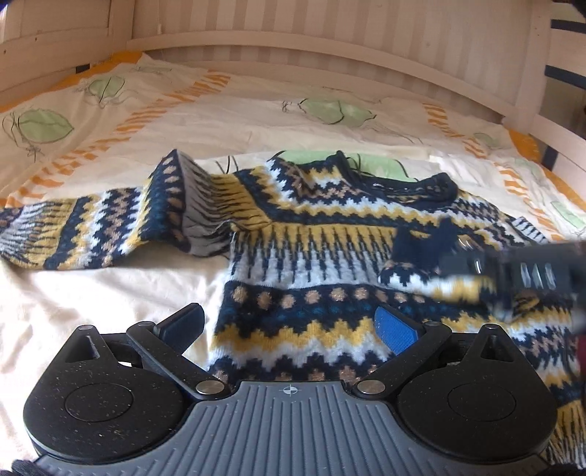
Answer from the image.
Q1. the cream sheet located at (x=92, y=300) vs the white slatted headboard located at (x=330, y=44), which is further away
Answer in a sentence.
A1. From the camera's viewpoint, the farther of the cream sheet located at (x=92, y=300) and the white slatted headboard located at (x=330, y=44) is the white slatted headboard.

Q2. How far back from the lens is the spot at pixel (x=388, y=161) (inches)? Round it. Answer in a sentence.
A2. The spot at pixel (x=388, y=161) is at a depth of 15 inches.

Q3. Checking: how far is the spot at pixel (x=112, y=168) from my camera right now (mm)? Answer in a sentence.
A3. The z-distance from the camera to the spot at pixel (x=112, y=168) is 294 millimeters.

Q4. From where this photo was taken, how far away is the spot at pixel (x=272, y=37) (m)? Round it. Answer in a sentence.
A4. The distance from the camera to the spot at pixel (x=272, y=37) is 0.83 meters.

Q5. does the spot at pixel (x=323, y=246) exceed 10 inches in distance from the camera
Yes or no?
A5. No.

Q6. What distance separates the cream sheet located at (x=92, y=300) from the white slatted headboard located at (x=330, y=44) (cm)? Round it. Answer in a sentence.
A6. A straight line from the cream sheet located at (x=92, y=300) to the white slatted headboard located at (x=330, y=44) would be 111 centimeters long.

